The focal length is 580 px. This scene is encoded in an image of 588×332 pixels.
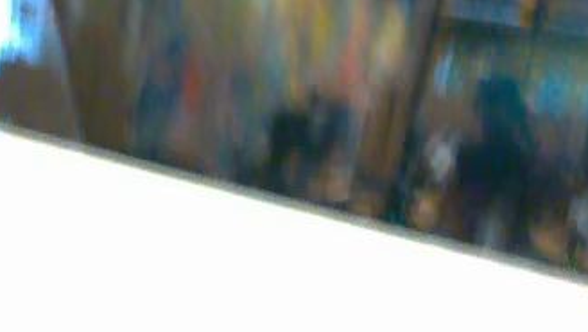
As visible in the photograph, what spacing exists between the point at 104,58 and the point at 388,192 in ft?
3.376

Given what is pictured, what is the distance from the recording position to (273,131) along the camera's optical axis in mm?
1775

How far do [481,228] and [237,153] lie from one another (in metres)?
0.749

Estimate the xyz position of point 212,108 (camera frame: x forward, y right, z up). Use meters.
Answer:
(1.827, -0.256, 0.179)

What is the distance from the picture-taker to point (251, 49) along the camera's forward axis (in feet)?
5.904

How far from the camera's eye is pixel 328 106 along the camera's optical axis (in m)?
1.733

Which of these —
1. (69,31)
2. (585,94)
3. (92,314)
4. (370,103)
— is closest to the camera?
(92,314)

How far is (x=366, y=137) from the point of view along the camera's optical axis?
1.704 metres

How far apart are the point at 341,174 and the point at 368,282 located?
1181mm

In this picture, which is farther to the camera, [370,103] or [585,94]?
[370,103]

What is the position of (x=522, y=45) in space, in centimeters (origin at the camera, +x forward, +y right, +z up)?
(157.3, 61.4, 32.2)

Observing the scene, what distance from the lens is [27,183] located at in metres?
0.665

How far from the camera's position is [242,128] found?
1.802m

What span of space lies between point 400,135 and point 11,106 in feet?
4.222

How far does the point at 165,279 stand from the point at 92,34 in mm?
1538

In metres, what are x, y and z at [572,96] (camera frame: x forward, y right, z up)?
(1.530, 0.729, 0.182)

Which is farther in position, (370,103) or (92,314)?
(370,103)

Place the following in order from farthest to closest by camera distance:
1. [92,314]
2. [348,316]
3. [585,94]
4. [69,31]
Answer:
[69,31], [585,94], [92,314], [348,316]

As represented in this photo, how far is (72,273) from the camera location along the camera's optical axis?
2.119ft

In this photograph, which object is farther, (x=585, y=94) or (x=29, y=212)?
(x=585, y=94)

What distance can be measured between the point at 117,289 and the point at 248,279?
155mm

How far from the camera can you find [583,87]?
1.522 meters

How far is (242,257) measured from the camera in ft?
1.915
